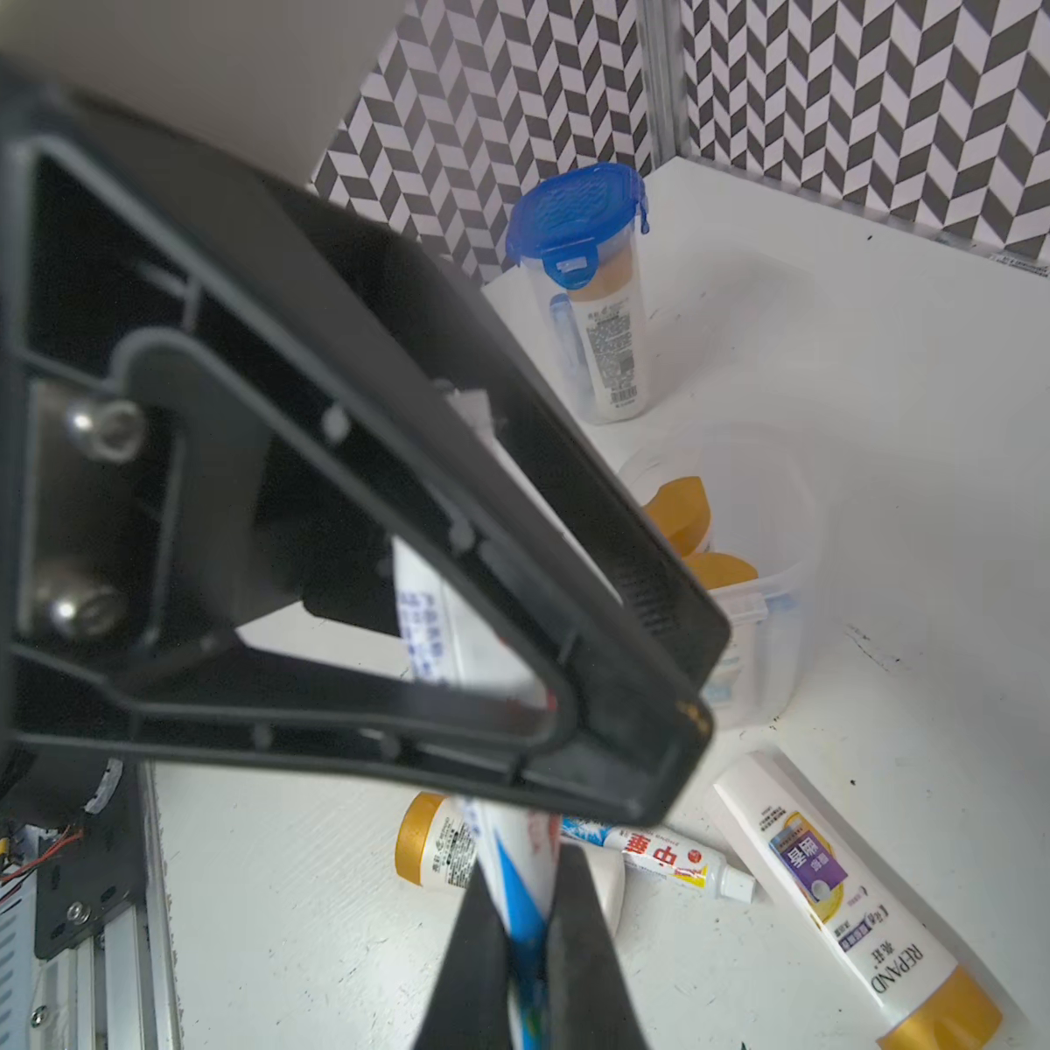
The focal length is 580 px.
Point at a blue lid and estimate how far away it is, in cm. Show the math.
Pixel: (582, 206)
Endpoints: (535, 257), (634, 171)
Size in pixels = sqrt((634 - 535)**2 + (257 - 171)**2) = 131 px
Real size ~ 8.5 cm
Depth = focal length * real size / size in pixels = 580 * 8.5 / 131 = 37.6 cm
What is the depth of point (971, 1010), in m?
0.212
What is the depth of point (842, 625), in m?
0.319
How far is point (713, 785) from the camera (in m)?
0.277
